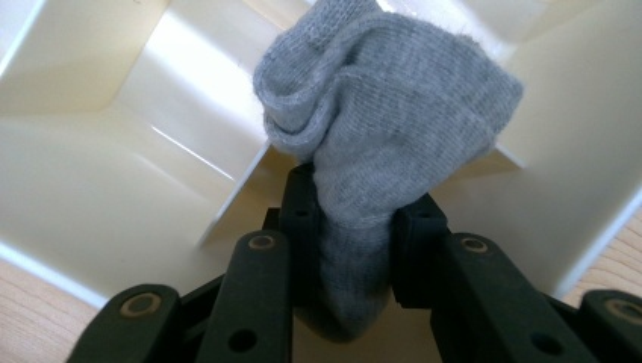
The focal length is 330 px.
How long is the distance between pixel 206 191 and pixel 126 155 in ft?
0.095

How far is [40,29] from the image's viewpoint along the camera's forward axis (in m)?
0.074

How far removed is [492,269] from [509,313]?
12 millimetres

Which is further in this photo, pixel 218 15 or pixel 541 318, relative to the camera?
pixel 218 15

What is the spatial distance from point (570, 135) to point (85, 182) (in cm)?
11.8

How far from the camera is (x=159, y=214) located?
9.1 centimetres

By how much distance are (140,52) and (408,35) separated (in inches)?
4.00

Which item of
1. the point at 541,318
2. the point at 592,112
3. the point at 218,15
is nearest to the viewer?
the point at 541,318

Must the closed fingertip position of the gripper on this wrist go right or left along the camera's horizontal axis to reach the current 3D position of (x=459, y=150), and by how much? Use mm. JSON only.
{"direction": "right", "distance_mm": 17}

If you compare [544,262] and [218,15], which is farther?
[218,15]

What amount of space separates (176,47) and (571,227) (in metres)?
0.128

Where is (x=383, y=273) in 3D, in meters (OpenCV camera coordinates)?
(0.016, 0.023, 0.083)

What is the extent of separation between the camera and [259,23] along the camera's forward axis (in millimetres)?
118

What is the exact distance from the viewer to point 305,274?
7.6 cm

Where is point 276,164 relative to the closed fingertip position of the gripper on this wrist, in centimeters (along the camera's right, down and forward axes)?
(-2.6, -1.3, 1.5)

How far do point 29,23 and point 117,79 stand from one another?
4.3cm

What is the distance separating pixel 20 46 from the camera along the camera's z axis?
2.84 inches

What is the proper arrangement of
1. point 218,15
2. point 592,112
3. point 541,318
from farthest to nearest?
point 218,15
point 592,112
point 541,318

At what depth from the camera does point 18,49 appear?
0.072m

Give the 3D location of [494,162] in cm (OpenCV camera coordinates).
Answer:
(4.8, -0.5, 9.0)

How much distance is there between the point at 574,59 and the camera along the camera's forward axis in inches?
3.65

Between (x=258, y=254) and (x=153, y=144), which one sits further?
(x=153, y=144)

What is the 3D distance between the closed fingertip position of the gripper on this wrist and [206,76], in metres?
0.068

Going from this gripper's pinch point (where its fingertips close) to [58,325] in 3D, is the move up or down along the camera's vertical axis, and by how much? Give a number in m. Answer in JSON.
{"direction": "down", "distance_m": 0.056}

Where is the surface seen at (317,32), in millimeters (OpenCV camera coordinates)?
(-1, -27, 61)

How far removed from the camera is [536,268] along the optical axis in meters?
0.061

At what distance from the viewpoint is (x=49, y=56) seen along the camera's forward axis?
3.17 inches
